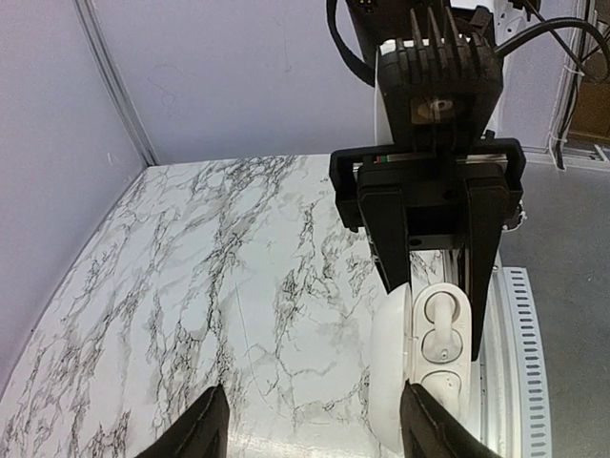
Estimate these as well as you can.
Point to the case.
(429, 354)
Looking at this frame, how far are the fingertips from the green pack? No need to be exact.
I can't find the green pack in this picture.
